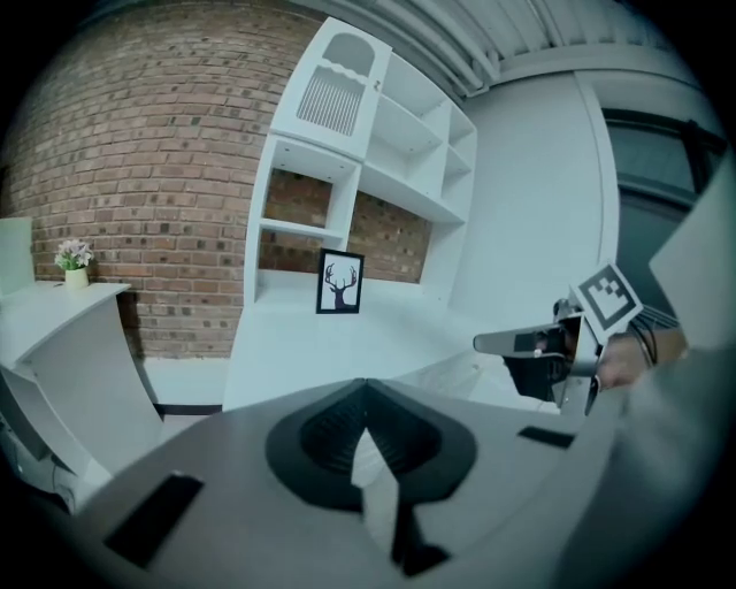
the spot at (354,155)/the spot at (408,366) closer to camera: The spot at (408,366)
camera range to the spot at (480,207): 839mm
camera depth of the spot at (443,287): 1003mm
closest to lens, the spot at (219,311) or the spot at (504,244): The spot at (219,311)
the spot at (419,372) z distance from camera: 346mm
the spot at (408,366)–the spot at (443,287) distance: 784mm
